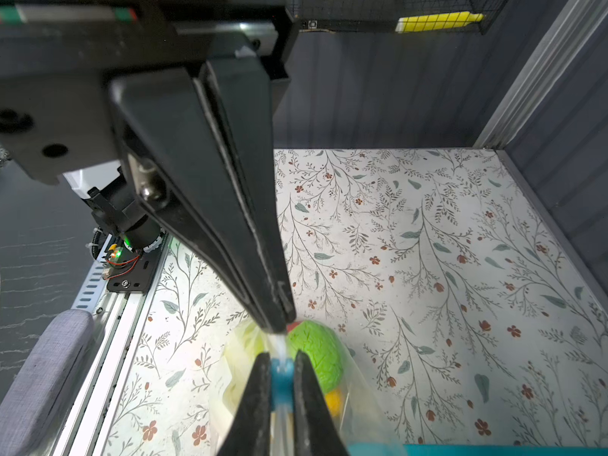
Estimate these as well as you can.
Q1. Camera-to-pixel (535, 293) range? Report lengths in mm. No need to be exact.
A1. 443

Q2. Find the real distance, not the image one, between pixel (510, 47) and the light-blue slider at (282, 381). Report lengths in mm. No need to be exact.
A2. 713

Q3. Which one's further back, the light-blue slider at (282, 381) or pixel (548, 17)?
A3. pixel (548, 17)

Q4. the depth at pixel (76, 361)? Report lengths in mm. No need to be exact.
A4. 331

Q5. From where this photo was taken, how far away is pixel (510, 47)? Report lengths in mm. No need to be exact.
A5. 529

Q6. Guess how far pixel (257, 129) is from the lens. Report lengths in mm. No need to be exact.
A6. 79

